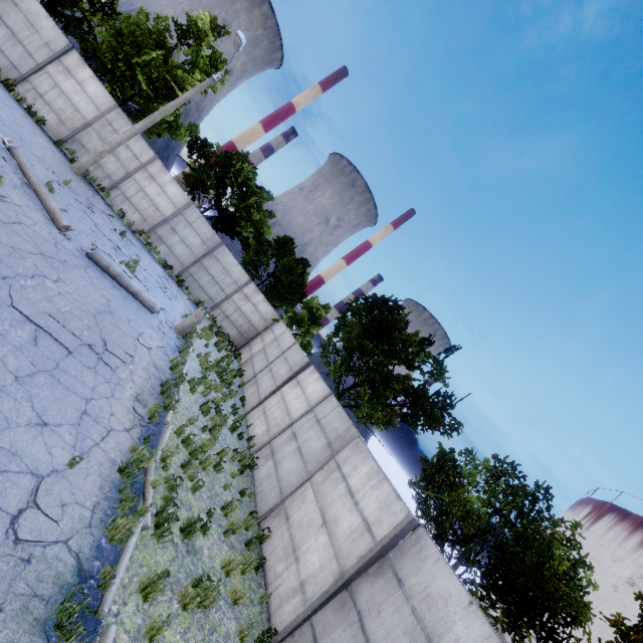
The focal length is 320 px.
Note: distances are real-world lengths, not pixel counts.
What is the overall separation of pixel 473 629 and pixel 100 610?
5232 millimetres

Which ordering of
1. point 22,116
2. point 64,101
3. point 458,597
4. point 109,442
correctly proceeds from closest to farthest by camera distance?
1. point 458,597
2. point 109,442
3. point 22,116
4. point 64,101

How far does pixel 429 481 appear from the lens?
38.4 ft

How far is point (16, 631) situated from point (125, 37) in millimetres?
23302

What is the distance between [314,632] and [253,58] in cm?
10346

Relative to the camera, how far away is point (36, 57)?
51.9ft

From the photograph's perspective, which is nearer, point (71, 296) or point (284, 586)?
point (284, 586)

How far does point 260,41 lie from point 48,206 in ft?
303

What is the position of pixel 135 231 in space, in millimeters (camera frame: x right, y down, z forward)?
(-10616, -5122, 18312)

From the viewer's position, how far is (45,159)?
44.8 ft

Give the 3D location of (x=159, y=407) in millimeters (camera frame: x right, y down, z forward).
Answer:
(-3949, 2091, 7824)

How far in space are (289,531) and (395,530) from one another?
2997mm

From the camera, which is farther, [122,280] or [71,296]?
[122,280]

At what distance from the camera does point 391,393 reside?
1391 cm

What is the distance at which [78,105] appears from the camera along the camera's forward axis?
55.1 feet

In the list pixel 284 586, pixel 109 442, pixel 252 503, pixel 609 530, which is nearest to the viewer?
pixel 109 442

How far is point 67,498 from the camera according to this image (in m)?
4.61

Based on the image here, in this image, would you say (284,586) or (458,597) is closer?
(458,597)

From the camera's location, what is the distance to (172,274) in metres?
19.6

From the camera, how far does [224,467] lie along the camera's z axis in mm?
9430

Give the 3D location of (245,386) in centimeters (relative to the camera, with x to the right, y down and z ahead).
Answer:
(-397, 339, 1683)

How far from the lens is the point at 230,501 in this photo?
7.80 meters

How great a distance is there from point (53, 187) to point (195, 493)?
500 inches
